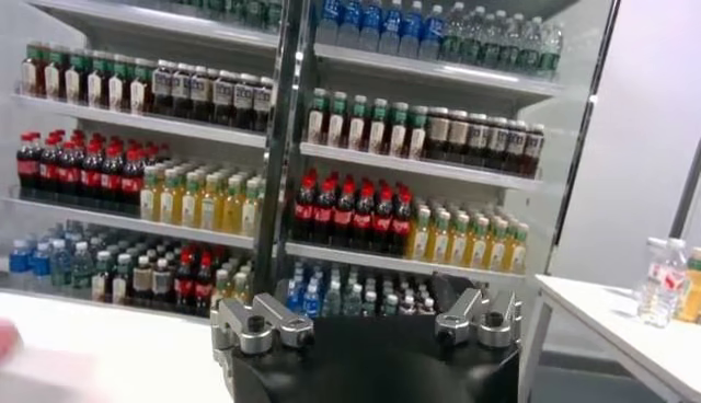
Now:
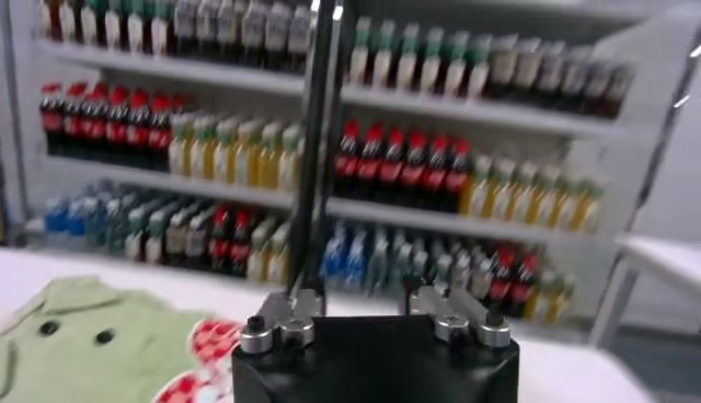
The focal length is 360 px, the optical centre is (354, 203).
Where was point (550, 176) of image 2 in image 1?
[482, 223]
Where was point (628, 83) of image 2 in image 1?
[540, 146]
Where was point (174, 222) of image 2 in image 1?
[142, 262]
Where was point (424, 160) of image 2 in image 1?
[373, 207]
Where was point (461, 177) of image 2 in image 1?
[406, 223]
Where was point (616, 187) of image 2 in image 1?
[535, 233]
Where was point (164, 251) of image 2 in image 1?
[130, 290]
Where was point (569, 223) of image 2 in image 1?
[500, 264]
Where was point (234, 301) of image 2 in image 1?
[191, 332]
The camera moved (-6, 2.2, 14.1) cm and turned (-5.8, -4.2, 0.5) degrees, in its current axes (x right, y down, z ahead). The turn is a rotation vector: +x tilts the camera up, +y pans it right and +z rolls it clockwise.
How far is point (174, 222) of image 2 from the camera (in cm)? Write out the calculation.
In image 1: (142, 262)
Lens distortion: small
Corrected for the turn = (142, 262) rotated by (5.8, 4.2, -0.5) degrees = (179, 225)
Parallax in x = 179 - 174 = 5 px, too small to triangulate
Estimated depth ≈ 121.5 cm
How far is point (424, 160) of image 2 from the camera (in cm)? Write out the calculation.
In image 1: (373, 207)
Lens distortion: small
Corrected for the turn = (373, 207) rotated by (5.8, 4.2, -0.5) degrees = (400, 170)
Parallax in x = 400 - 424 = -24 px
Pixels from centre = 400 - 354 = 46 px
Depth = (focal length × move right - pixels from centre × move ahead) / parallax = (360 × (-6) - 46 × 14.1) / (-24) = (-2160 - 648.6) / (-24) = -2808.6 / (-24) = 117.0 cm
